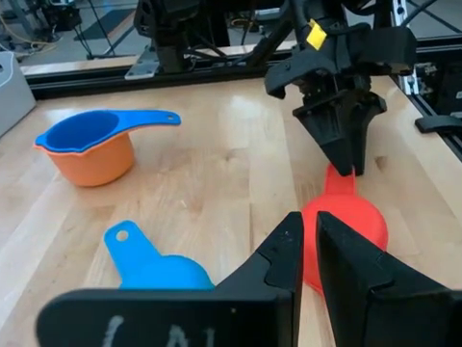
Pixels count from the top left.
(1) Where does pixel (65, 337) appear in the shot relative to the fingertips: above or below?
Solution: Below.
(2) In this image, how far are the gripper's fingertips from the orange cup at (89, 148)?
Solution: About 284 mm.
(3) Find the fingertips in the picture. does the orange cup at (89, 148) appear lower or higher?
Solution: Higher.
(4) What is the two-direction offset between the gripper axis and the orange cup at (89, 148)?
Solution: Left by 199 mm, then down by 24 mm.
